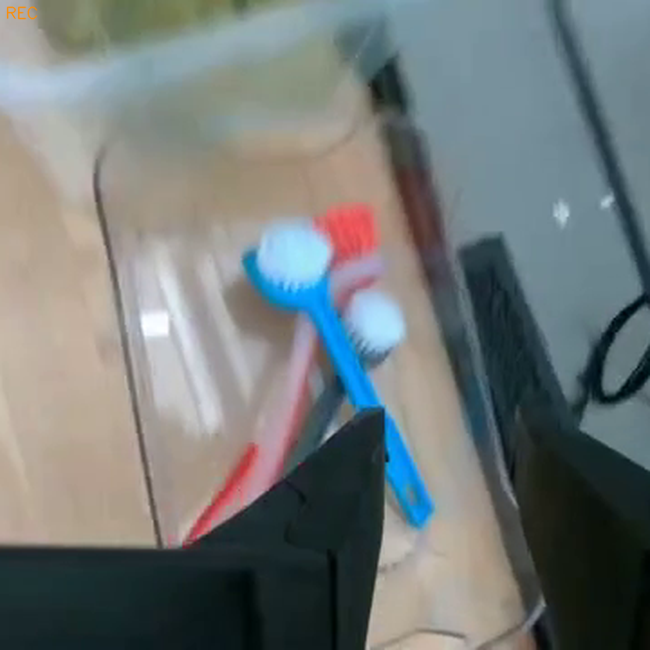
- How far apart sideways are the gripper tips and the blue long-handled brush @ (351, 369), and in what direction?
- Estimate: 31mm to the left.
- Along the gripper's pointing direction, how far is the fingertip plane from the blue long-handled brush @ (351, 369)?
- Still 195mm.
